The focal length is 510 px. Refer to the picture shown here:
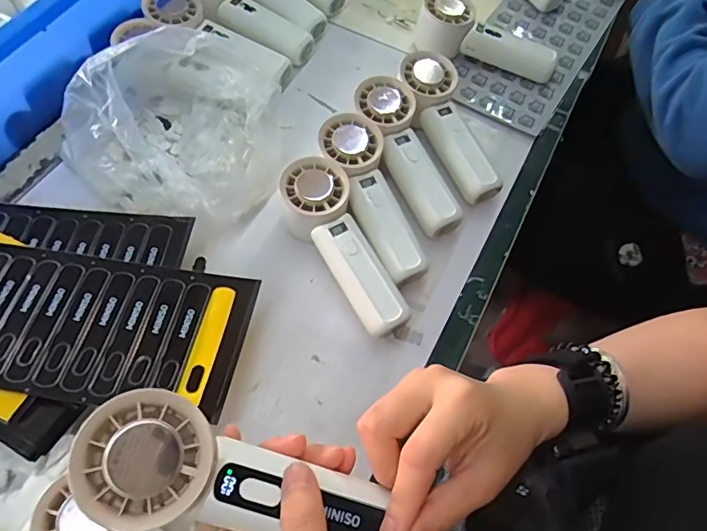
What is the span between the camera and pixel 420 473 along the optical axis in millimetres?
237

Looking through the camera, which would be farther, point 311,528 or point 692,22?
point 692,22

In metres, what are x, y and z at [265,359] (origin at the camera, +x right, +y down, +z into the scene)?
(-0.069, 0.073, 0.402)

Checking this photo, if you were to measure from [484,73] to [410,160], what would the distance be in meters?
0.20

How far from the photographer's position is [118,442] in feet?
0.72

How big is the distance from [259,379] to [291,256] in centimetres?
11.0

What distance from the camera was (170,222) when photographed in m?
0.42

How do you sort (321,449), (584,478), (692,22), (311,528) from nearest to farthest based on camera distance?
(311,528), (321,449), (584,478), (692,22)

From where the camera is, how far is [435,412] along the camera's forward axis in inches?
9.82

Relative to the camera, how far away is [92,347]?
0.36 m

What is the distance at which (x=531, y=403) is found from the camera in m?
0.29

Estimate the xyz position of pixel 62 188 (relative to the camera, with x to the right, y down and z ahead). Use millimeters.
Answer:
(-263, -69, 463)

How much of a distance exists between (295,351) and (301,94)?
0.29 meters

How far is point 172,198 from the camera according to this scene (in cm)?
41.7

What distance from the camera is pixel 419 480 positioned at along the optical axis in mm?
236

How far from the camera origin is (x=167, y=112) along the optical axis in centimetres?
52.2

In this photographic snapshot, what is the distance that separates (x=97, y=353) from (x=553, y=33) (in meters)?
0.62

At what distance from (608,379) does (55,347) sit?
1.226ft

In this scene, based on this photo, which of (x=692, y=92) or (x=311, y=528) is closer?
(x=311, y=528)

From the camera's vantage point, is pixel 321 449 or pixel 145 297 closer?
pixel 321 449

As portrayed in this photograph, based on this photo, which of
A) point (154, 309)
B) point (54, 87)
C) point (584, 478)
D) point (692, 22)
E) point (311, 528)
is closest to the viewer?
point (311, 528)

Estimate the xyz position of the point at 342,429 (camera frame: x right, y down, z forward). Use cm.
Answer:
(-0.8, 12.1, 37.8)

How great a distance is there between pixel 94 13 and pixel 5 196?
20.4 cm
